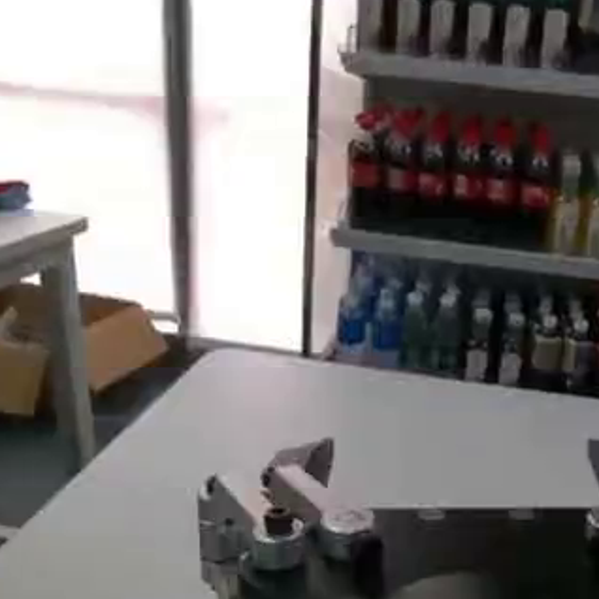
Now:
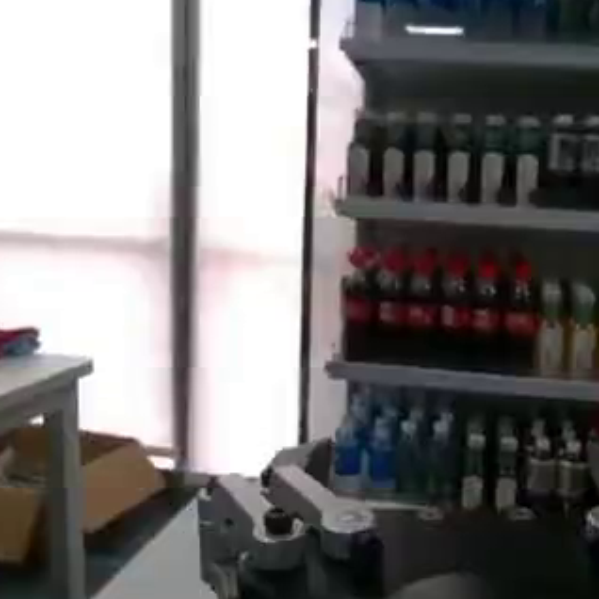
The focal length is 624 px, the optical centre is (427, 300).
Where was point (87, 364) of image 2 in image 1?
[82, 222]
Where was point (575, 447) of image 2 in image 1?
[582, 326]
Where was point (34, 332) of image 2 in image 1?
[24, 186]
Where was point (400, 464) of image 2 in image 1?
[405, 335]
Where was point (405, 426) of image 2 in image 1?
[411, 298]
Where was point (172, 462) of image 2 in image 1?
[174, 326]
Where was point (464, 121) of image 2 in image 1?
out of view
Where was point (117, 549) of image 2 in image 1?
[123, 408]
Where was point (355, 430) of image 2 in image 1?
[359, 302]
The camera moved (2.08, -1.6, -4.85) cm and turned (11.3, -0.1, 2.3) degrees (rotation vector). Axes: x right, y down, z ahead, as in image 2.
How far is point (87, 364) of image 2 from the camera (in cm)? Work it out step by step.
In image 1: (82, 222)
Lens distortion: small
Corrected for the turn = (82, 222) rotated by (-11.3, 0.1, -2.3) degrees = (84, 359)
Shift in y = 359 − 364 = -5 px, too small to triangulate
Depth ≈ 106.1 cm
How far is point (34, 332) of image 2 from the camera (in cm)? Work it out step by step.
In image 1: (24, 186)
Lens distortion: small
Corrected for the turn = (24, 186) rotated by (-11.3, 0.1, -2.3) degrees = (29, 326)
Shift in y = 326 − 332 = -6 px, too small to triangulate
Depth ≈ 111.6 cm
